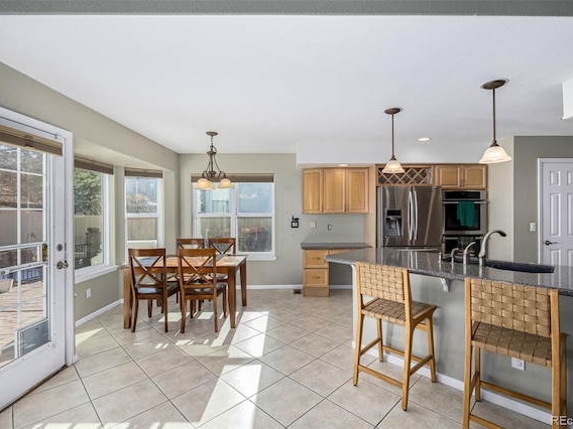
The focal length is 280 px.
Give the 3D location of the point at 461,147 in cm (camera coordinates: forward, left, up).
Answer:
(410, -264, 101)

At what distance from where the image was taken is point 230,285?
11.1 feet

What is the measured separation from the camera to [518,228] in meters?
3.72

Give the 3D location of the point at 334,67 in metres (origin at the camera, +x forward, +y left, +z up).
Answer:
(1.96, -0.34, 1.04)

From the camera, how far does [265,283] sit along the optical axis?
489 cm

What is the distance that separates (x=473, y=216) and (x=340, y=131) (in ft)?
7.90

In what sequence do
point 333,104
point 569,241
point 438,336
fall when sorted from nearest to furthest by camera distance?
point 438,336
point 333,104
point 569,241

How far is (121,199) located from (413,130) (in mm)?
4271

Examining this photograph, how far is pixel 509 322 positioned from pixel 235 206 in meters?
4.14

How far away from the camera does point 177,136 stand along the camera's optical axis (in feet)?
12.5

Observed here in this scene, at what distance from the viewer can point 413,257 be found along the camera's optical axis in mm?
2447

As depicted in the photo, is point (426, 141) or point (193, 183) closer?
point (426, 141)

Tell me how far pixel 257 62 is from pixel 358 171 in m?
2.92

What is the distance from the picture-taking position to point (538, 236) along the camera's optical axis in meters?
3.70

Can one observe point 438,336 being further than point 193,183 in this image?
No

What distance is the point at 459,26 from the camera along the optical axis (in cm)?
149

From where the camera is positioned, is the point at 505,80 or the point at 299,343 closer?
the point at 505,80

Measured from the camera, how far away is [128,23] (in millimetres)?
1512

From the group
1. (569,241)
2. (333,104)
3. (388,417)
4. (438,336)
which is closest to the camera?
(388,417)

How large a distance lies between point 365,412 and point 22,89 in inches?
133

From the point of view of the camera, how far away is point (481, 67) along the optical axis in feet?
6.35

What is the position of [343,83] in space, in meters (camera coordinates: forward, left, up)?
(2.19, -0.46, 1.05)

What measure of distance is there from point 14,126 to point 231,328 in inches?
103
